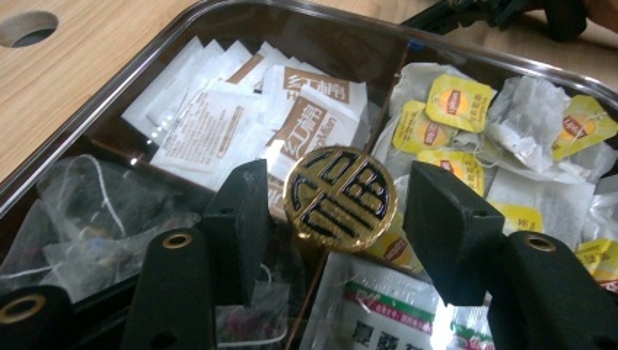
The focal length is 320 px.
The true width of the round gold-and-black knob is 32 millimeters.
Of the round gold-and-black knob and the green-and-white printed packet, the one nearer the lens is the round gold-and-black knob.
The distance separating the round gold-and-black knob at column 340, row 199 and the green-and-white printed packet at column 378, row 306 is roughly 50 millimeters.
